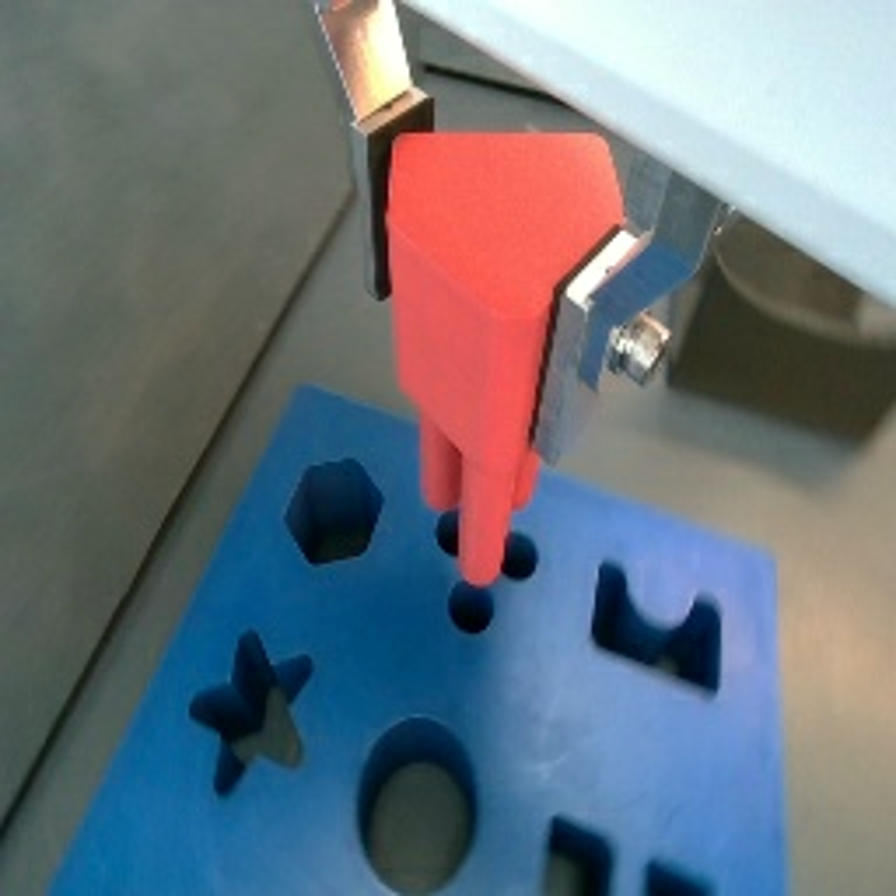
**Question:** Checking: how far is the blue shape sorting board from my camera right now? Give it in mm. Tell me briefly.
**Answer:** The distance between the lens and the blue shape sorting board is 203 mm.

